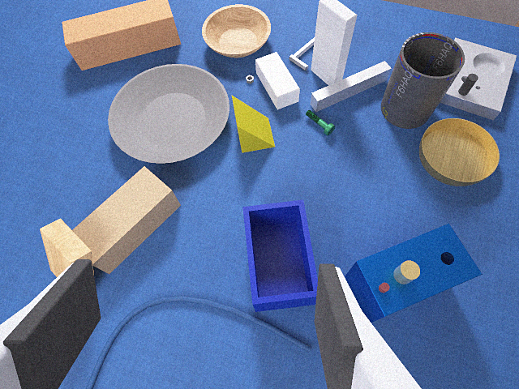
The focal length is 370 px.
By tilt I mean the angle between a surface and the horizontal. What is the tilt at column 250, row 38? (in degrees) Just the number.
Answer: 0
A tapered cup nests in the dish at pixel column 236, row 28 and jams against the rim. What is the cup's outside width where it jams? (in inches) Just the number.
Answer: 3.4
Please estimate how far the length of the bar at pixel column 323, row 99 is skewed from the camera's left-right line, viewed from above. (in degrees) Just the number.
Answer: 27
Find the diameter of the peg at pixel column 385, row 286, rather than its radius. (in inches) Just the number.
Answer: 0.3
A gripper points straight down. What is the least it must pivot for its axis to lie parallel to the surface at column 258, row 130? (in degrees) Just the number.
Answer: 37
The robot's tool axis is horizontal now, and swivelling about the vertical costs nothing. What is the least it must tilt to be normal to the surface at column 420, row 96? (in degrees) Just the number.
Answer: 1
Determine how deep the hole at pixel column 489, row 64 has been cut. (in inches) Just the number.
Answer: 0.3
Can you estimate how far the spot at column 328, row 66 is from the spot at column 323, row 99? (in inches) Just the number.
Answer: 1.8
